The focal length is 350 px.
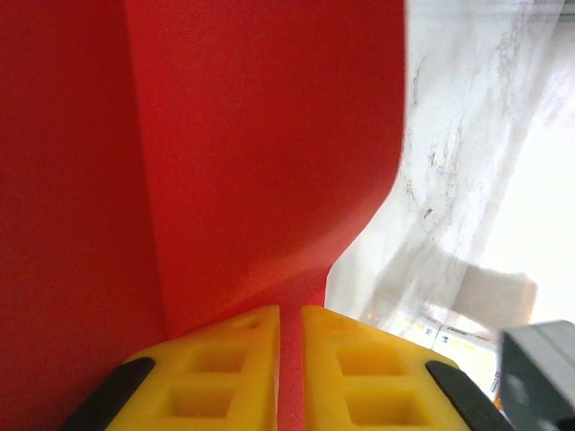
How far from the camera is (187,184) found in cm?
6.3

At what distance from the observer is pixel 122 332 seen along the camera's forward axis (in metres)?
0.060

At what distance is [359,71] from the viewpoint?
3.94 inches

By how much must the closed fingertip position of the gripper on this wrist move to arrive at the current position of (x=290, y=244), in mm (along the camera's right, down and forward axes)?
(0, -21, 1)

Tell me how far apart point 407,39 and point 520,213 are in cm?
59.4

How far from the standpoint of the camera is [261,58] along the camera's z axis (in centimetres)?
7.0

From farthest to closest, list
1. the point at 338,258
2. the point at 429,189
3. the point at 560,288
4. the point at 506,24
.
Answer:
1. the point at 560,288
2. the point at 506,24
3. the point at 429,189
4. the point at 338,258

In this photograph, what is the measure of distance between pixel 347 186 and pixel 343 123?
2.2 centimetres

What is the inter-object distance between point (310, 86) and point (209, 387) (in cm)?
6.8

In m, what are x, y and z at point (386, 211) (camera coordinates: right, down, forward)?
(0.044, -0.001, 0.155)

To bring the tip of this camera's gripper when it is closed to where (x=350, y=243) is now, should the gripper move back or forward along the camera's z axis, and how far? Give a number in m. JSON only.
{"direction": "forward", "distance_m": 0.037}

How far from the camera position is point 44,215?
4.5 cm

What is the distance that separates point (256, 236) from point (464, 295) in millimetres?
648

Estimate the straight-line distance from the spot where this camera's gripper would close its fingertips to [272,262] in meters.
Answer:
0.018

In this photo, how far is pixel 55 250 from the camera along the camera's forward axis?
48 mm

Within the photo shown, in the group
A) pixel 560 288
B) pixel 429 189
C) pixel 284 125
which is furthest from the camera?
pixel 560 288

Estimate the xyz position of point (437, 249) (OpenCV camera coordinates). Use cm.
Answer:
(12.4, 2.9, 28.9)

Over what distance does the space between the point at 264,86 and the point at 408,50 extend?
2.89 inches

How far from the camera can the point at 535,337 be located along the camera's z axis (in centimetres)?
11.8

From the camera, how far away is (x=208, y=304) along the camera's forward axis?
0.076m

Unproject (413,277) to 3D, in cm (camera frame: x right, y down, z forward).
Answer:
(8.9, 4.4, 24.6)

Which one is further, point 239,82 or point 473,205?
point 473,205

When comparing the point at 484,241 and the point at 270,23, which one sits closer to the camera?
the point at 270,23

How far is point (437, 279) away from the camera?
13.53 inches

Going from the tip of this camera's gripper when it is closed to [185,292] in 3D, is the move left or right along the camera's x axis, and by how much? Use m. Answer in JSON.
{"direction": "left", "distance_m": 0.021}

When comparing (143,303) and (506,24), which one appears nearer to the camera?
(143,303)

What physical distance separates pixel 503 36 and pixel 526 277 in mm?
473
